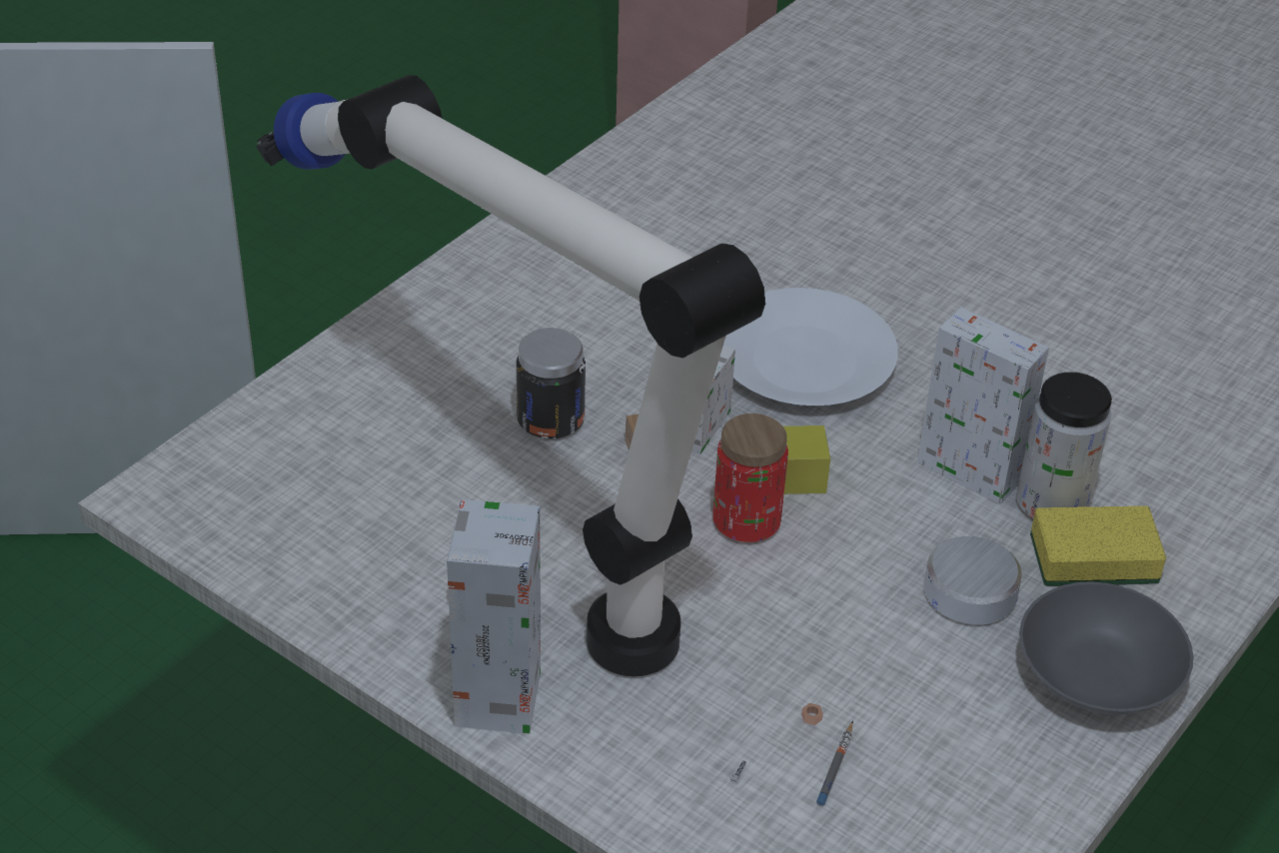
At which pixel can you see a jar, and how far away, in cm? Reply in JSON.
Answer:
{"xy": [750, 477], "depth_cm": 188.0}

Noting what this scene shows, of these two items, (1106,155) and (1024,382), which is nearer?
(1024,382)

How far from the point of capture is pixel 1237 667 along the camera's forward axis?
2787 mm

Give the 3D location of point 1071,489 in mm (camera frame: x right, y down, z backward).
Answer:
(400, 59, -1933)

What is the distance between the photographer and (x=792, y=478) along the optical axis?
1.98m

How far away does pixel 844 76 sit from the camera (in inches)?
99.85

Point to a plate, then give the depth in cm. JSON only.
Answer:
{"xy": [813, 349], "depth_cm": 214.7}

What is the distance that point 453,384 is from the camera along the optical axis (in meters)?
2.10

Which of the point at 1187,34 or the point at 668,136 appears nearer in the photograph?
the point at 668,136

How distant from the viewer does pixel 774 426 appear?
189.5 cm

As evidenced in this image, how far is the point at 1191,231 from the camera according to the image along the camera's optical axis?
91.45 inches

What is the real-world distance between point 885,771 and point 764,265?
0.69 metres

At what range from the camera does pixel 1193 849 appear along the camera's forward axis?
2565 millimetres

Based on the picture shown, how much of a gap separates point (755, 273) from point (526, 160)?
214.1 centimetres

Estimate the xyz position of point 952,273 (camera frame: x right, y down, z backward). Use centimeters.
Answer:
(33.8, -16.6, -225.4)

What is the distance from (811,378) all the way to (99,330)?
1.03 m

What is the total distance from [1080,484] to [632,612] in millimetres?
452

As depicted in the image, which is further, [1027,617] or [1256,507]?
[1256,507]

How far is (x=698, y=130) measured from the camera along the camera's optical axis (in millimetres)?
2442
